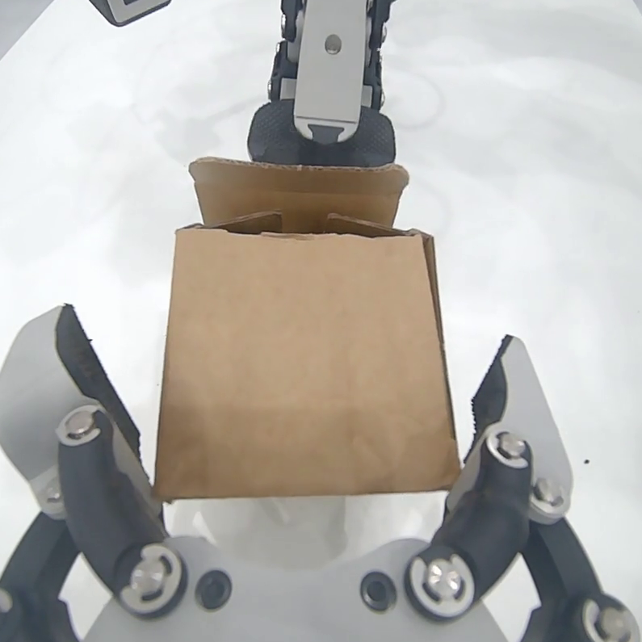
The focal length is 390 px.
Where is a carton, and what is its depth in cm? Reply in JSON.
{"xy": [306, 371], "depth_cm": 11.0}
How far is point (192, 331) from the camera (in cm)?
11.2
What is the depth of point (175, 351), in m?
0.11
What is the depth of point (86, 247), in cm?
22.1
